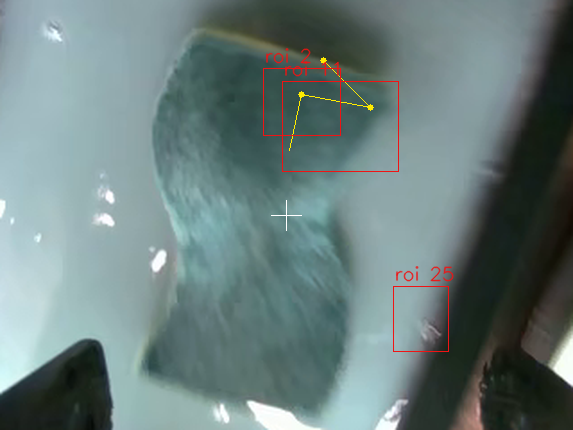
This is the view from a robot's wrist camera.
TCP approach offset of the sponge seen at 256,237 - 8.2 centimeters
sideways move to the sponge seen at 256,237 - Left: 1.1 centimeters
